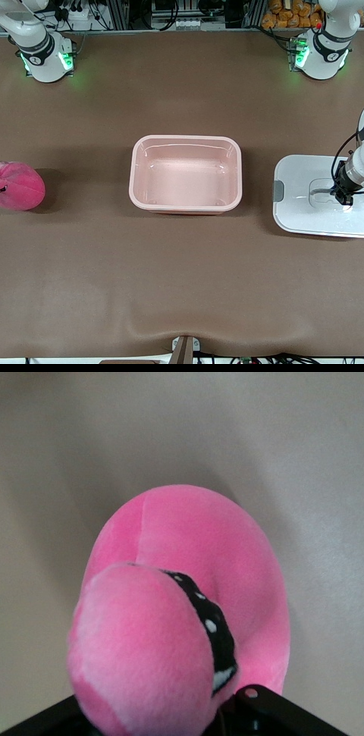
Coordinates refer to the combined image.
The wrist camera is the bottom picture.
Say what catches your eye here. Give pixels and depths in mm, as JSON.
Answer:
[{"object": "toy", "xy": [184, 630], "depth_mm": 97}]

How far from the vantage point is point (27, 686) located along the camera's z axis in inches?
15.56

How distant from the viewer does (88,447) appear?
33.2cm

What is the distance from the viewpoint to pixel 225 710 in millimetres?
104

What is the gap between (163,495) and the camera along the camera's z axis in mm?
185

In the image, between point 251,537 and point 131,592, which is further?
point 251,537

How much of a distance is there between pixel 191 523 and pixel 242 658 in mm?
79

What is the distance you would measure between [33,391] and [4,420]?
0.05 metres

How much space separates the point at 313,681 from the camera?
28.6cm

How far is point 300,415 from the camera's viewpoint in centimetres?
26.5

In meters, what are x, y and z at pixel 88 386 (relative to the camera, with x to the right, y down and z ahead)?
(-0.101, -0.183, 0.324)

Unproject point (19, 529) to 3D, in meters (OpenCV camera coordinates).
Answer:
(-0.198, -0.030, 0.372)

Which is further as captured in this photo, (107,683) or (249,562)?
(249,562)

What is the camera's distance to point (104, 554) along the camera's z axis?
17.0cm

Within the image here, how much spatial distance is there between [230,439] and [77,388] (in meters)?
0.18

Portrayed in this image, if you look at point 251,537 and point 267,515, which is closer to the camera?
point 251,537

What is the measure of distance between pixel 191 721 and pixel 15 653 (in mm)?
389

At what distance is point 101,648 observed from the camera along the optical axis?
9.1cm
